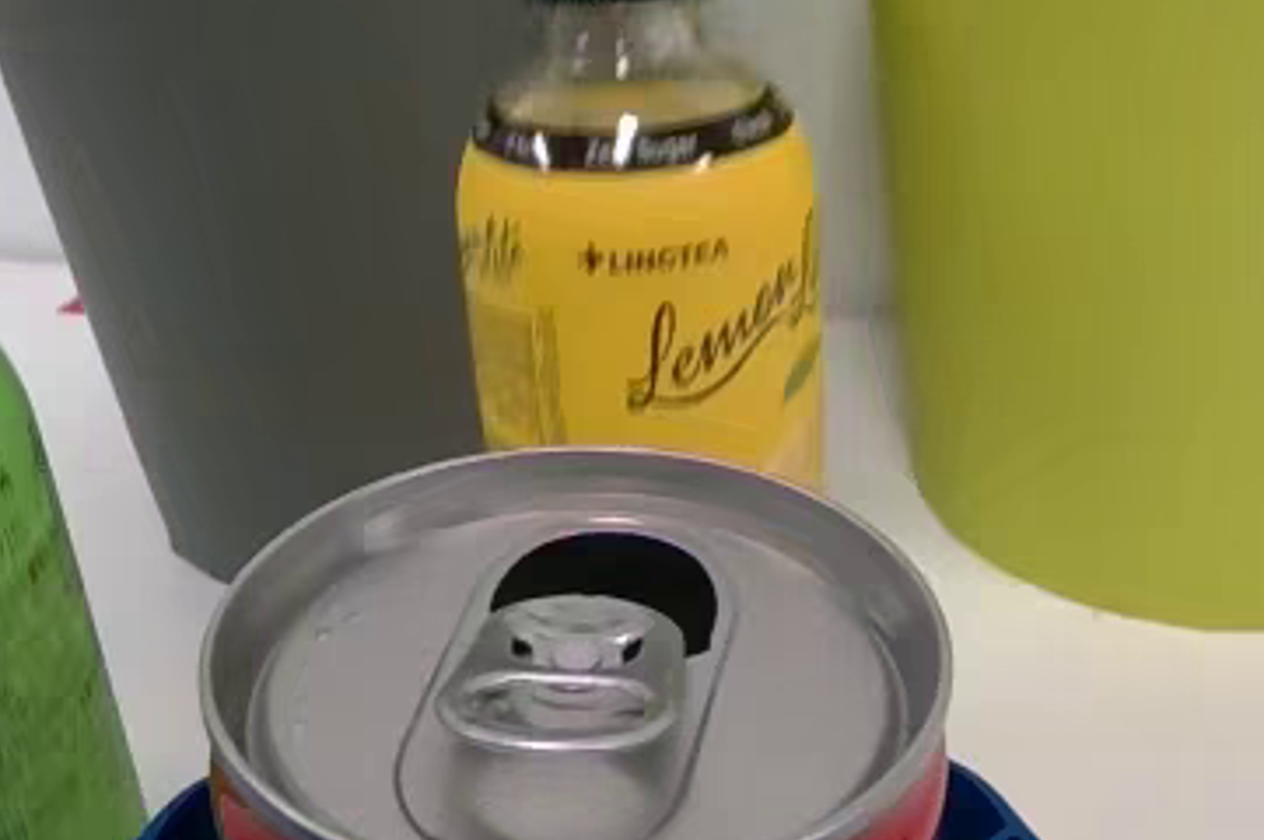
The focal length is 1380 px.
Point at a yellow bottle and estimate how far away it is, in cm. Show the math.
Position in the image: (639, 222)
Edge pixels: (463, 168), (810, 168)
Size in pixels = 810 - 463 = 347 px
True size ≈ 5.8 cm
Depth = focal length * true size / size in pixels = 1380 * 5.8 / 347 = 23.1 cm
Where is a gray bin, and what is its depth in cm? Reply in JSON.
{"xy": [246, 75], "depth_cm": 31.7}
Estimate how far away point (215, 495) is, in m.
0.390
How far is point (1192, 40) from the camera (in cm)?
28.6
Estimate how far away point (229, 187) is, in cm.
33.2
